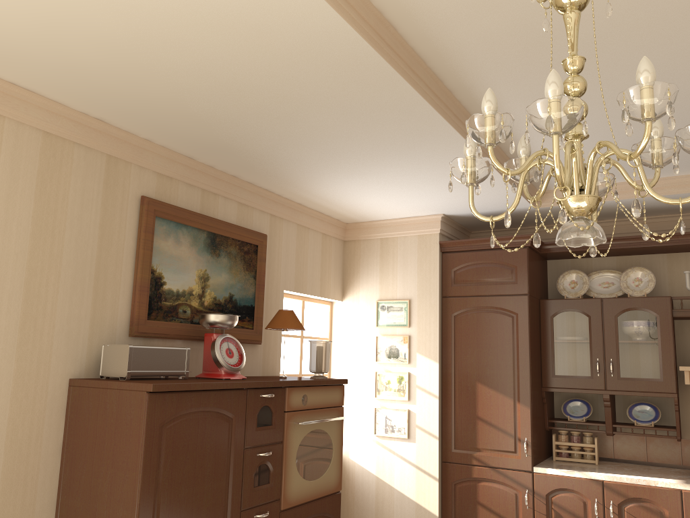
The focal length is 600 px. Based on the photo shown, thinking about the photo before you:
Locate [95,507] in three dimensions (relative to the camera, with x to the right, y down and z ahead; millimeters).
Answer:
(-979, 974, 2344)

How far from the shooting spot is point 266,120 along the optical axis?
266 centimetres

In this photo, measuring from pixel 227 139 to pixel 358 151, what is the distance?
0.65 metres

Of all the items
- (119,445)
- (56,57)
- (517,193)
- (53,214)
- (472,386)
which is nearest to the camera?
(517,193)

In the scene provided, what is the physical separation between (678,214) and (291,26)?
327 centimetres

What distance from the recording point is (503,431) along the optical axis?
3867 mm

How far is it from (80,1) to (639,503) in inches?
145

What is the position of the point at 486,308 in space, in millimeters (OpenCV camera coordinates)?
(957, 336, 4051)

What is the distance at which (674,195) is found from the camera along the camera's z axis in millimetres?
3634

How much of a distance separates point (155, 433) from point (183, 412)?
0.16 metres

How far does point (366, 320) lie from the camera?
4451 mm

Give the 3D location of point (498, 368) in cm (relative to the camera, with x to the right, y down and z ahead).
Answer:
(102, 72, 394)

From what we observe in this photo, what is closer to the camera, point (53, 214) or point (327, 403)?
point (53, 214)

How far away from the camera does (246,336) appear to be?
3.51 m

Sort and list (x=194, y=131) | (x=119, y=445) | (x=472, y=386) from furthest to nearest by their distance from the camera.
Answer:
(x=472, y=386) > (x=194, y=131) > (x=119, y=445)

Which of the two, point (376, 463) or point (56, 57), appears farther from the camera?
point (376, 463)

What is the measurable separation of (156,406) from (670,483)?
285 cm

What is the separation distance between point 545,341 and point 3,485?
325 cm

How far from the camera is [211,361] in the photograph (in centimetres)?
297

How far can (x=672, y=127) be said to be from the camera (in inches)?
42.6

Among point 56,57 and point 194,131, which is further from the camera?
point 194,131

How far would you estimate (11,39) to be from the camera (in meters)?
2.03

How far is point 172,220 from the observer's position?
10.1 ft
